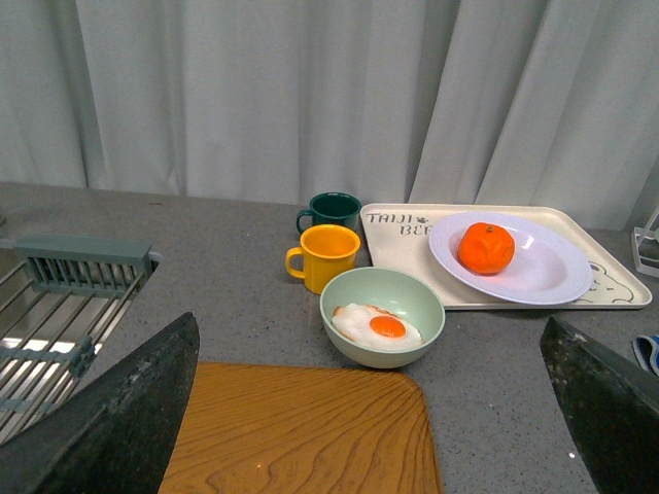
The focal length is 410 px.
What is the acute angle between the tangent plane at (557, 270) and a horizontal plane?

Approximately 33 deg.

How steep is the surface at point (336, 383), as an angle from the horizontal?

Approximately 0 deg.

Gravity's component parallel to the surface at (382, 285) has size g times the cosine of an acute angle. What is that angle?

Approximately 27 deg.

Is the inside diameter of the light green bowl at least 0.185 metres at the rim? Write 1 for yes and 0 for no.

0

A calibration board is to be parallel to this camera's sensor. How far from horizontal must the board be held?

Approximately 58 deg.

